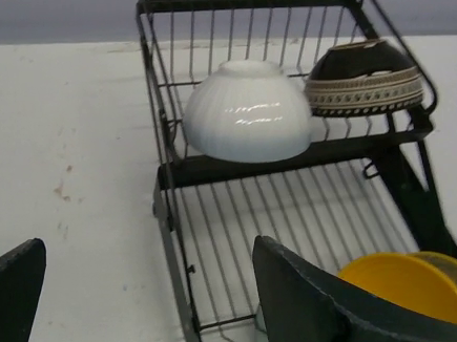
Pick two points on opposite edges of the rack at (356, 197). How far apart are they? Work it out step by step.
Physical span ≈ 28.4 cm
Edge pixels: (157, 218), (431, 174)
Span in pixels = √((431 - 157)² + (218 - 174)²) = 278 px
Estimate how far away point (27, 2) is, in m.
0.532
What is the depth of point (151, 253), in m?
0.433
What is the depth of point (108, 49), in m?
0.568
